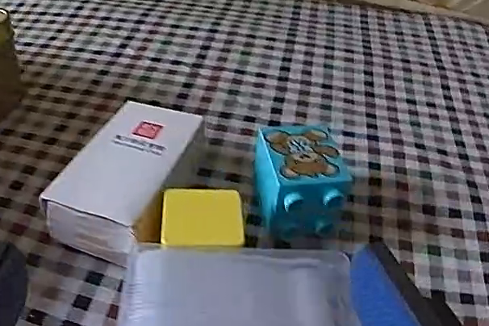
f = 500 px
Compared with the blue bear block at (303, 180), which side is the small yellow cube at (196, 216) on in the image, left or right? -> left
Is the small yellow cube at (196, 216) less than 71 mm wide? Answer yes or no. -> yes
